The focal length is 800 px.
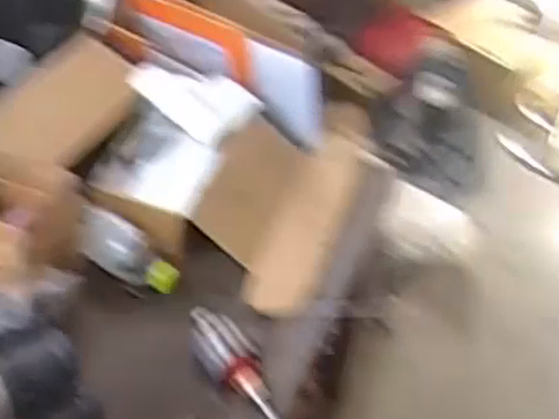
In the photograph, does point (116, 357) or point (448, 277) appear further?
point (448, 277)

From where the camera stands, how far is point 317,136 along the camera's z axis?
116.3cm

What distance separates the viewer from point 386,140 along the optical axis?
2.45 metres

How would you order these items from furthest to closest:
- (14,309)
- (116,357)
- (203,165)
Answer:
(203,165)
(116,357)
(14,309)

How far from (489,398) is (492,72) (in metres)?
1.07

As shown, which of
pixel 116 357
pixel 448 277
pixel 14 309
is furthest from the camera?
pixel 448 277

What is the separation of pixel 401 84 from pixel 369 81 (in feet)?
0.45

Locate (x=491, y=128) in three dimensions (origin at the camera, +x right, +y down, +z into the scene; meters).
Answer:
(0.670, -0.255, 2.616)

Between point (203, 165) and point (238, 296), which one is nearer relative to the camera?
point (238, 296)

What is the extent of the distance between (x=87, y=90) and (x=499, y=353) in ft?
4.11

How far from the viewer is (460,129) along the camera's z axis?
100.35 inches

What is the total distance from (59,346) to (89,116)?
37.2 centimetres

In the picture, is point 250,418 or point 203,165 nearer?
point 250,418

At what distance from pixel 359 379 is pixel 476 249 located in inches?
17.18

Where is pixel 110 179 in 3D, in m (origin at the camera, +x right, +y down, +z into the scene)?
(-0.220, -0.038, 1.027)

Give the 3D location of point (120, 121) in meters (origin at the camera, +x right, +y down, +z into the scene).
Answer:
(-0.214, -0.117, 1.069)

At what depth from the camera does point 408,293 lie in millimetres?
2015

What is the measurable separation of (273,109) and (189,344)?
15.70 inches

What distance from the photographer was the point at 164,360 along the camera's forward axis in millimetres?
925

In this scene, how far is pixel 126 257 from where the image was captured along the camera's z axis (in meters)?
0.97

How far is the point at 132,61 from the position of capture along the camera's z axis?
1.17 m

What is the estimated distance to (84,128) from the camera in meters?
1.00

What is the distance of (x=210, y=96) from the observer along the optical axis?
3.756ft
